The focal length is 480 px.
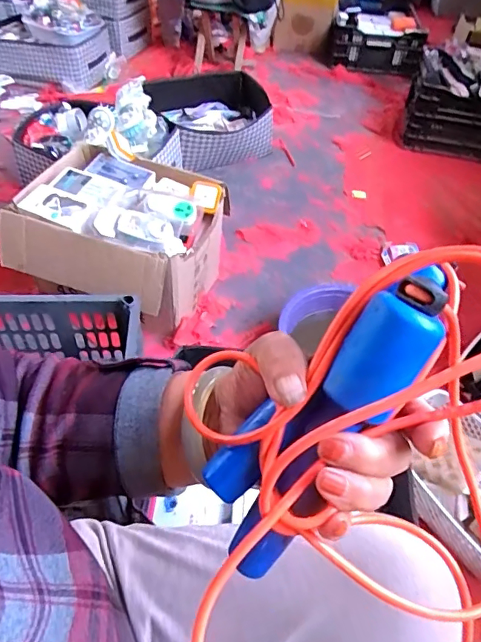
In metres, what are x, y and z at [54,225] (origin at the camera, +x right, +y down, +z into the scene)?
(-0.375, -0.192, 0.944)

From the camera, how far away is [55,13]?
2.039 metres

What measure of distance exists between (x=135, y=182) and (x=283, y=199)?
22.45 inches

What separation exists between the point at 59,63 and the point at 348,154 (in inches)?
55.02

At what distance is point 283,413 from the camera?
227 mm

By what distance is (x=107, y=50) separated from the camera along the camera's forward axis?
2129 mm

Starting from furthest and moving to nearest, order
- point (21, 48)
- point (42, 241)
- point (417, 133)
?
1. point (21, 48)
2. point (417, 133)
3. point (42, 241)

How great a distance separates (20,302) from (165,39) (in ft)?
7.172

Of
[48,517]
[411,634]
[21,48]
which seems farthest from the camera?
[21,48]

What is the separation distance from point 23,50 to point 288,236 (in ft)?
5.458

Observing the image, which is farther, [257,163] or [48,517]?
[257,163]

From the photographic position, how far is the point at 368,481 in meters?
0.213

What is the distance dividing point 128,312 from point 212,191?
0.370 metres

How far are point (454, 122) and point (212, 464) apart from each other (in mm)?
1735

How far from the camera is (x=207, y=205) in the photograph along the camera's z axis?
102.9 cm

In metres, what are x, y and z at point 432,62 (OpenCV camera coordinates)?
(0.700, -0.944, 1.729)

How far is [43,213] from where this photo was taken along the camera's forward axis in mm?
960

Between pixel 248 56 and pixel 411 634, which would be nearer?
pixel 411 634

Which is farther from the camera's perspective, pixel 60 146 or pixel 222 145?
pixel 222 145

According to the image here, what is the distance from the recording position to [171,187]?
3.556 feet

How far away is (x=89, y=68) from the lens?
2024mm

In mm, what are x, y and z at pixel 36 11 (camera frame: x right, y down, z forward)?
(-903, -1371, 2030)

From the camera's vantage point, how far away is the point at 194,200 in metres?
1.013
